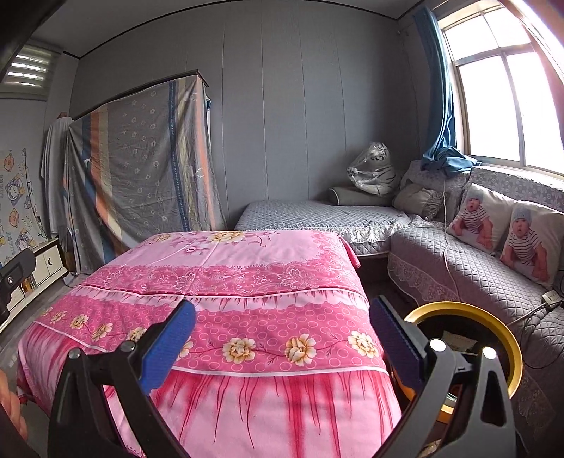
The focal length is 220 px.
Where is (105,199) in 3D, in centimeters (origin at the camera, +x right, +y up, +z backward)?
(-154.2, 35.6, -139.8)

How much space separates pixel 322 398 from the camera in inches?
7.12

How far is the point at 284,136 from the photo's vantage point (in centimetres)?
190.7

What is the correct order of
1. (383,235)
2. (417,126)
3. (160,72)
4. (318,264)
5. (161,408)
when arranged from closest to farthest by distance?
(161,408)
(318,264)
(383,235)
(160,72)
(417,126)

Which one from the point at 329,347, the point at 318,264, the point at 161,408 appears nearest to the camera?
the point at 161,408

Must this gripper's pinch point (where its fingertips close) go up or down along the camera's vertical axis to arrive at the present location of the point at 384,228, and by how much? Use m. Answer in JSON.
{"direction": "up", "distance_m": 0.110}

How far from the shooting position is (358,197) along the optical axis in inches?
72.11

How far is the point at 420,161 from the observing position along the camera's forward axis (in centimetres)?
171.3

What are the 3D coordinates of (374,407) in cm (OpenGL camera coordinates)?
(9.9, -17.9, -16.5)

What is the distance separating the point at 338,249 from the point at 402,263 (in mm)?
681

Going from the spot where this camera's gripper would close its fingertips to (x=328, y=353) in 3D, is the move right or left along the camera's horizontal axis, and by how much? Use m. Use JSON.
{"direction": "right", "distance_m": 0.058}

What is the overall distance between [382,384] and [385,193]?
1955 millimetres

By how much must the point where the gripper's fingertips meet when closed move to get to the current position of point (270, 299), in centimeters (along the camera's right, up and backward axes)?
(-2.2, -7.1, -25.0)

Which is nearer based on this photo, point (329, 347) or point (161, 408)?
point (161, 408)

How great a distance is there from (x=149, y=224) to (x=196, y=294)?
145.5 centimetres

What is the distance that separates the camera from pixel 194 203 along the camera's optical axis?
1.514 meters

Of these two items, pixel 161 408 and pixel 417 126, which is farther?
pixel 417 126

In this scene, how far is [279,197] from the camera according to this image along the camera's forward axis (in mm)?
2098

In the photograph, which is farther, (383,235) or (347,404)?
(383,235)

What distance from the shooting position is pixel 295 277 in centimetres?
44.5

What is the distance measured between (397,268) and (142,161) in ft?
6.334

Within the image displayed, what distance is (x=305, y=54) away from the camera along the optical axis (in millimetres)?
1614

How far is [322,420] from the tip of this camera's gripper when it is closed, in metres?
0.149

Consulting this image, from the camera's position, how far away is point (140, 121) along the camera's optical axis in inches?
49.31

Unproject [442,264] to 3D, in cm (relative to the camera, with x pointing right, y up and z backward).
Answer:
(69.2, -10.3, -74.3)

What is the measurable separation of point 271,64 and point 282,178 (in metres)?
1.228

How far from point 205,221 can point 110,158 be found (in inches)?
41.84
